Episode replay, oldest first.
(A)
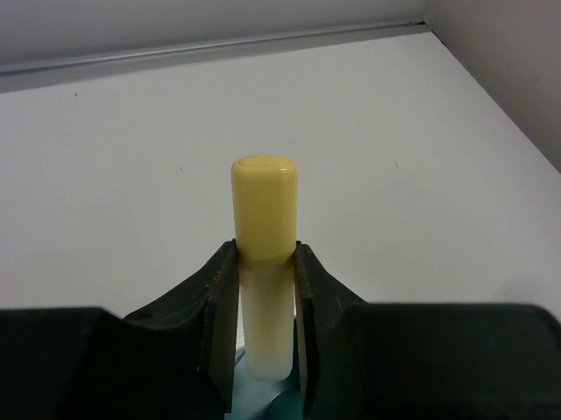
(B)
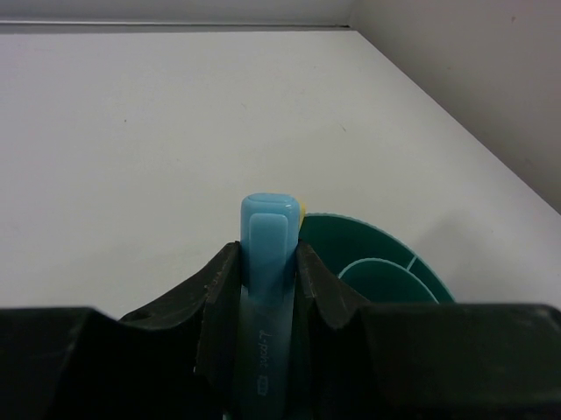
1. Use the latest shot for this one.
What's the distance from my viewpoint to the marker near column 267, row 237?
Around 12.5 cm.
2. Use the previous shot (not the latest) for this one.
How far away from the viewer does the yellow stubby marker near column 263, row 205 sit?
I'd say 12.6 cm.
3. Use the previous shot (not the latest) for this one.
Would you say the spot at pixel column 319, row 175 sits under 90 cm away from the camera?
Yes
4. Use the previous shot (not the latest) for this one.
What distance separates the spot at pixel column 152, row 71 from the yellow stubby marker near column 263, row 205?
Looks like 34.1 cm.
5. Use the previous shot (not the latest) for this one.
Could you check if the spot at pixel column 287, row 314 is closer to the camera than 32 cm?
Yes
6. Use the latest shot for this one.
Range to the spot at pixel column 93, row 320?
3.8 cm from the camera.
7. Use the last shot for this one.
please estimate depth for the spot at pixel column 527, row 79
I'd say 56.2 cm.
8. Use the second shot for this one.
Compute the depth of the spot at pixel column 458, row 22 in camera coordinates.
I'd say 60.3 cm.
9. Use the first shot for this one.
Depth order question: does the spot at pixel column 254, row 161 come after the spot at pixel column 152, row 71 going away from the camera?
No
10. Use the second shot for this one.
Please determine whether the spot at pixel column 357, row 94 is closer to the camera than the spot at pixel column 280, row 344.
No
